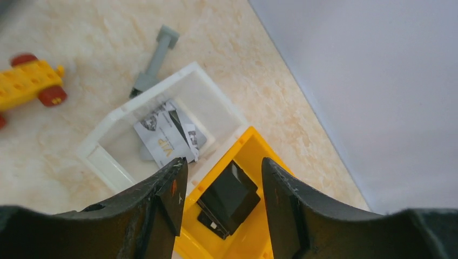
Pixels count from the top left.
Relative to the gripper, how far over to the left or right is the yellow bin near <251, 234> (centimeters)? Probably 3.5 centimeters to the right.
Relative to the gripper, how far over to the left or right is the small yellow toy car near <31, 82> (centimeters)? Probably 21.4 centimeters to the left.
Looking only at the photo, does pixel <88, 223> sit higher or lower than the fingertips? In the photo, pixel <88, 223> appears lower than the fingertips.
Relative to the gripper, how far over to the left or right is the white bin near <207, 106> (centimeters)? Probably 2.7 centimeters to the left.
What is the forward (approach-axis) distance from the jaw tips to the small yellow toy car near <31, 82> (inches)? 4.9 inches ahead.
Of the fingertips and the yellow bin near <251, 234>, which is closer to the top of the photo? The fingertips are nearer the top of the photo than the yellow bin near <251, 234>.
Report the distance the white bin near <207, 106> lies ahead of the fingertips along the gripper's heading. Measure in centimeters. 17.1 centimeters from the fingertips.
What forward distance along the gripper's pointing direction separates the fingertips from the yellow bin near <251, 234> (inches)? Approximately 0.7 inches.
